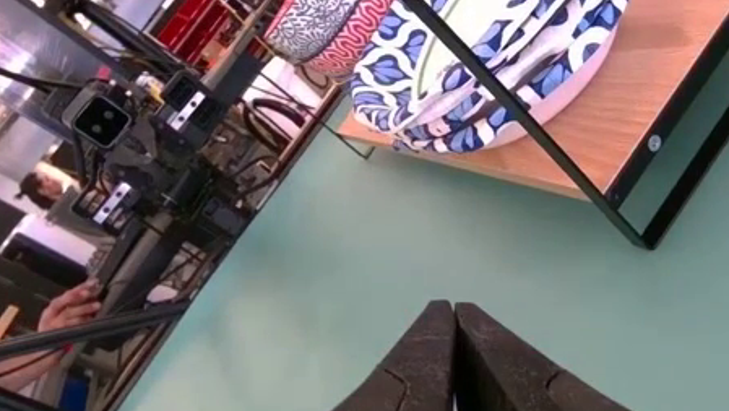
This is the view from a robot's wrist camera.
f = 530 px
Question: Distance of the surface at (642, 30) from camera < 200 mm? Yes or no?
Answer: No.

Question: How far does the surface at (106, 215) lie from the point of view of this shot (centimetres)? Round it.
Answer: The camera is 61 cm from the surface at (106, 215).

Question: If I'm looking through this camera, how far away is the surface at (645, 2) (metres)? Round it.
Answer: Approximately 0.29 m.

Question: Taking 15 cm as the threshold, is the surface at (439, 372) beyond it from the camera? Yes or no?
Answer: No.

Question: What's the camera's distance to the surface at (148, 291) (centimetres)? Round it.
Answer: It's about 115 cm away.

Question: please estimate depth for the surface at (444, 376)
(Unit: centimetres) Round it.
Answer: I'd estimate 7 cm.

